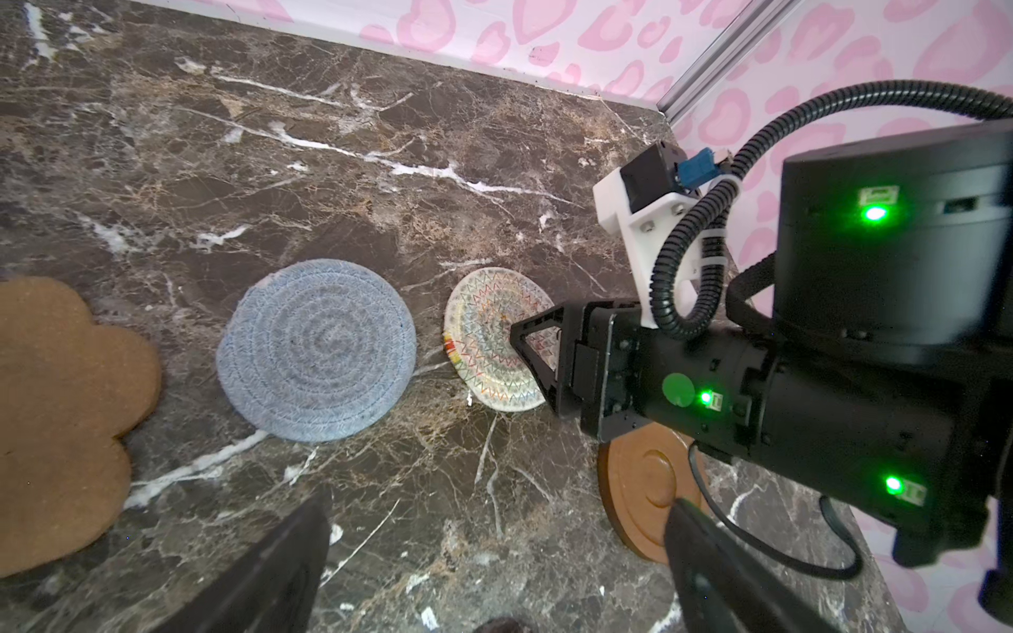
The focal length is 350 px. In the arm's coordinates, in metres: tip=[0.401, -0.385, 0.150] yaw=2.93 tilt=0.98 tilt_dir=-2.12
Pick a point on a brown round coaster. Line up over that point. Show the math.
Brown round coaster: pixel (645, 478)
Where the gripper would land: (386, 507)
Offset right in the picture ≈ 0.198 m
Offset up in the picture ≈ 0.014 m
Picture right, in the arm's axes = (cos(yaw), sin(yaw)) = (cos(2.93), sin(2.93)) = (-0.978, 0.210)
Picture up, in the arm's axes = (-sin(yaw), cos(yaw)) = (-0.210, -0.978)
Move = offset right * picture right + offset up * picture up = 0.198 * (-0.978, 0.210) + 0.014 * (-0.210, -0.978) = (-0.197, 0.028) m
Target = tip + move = (0.401, -0.385) + (-0.197, 0.028) = (0.204, -0.357) m
Length of the move = sqrt((-0.197)^2 + 0.028^2) = 0.199 m
Lined up to begin with (within 0.02 m)? 0.199 >= 0.02, so no
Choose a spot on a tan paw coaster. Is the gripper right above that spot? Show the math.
Tan paw coaster: pixel (79, 370)
Where the gripper would land: (386, 507)
Offset right in the picture ≈ -0.148 m
Offset up in the picture ≈ 0.056 m
Picture right, in the arm's axes = (cos(yaw), sin(yaw)) = (cos(2.93), sin(2.93)) = (-0.978, 0.210)
Picture up, in the arm's axes = (-sin(yaw), cos(yaw)) = (-0.210, -0.978)
Move = offset right * picture right + offset up * picture up = -0.148 * (-0.978, 0.210) + 0.056 * (-0.210, -0.978) = (0.133, -0.086) m
Target = tip + move = (0.401, -0.385) + (0.133, -0.086) = (0.534, -0.471) m
Length of the move = sqrt(0.133^2 + (-0.086)^2) = 0.158 m
Lined up (within 0.02 m)? 0.158 >= 0.02, so no
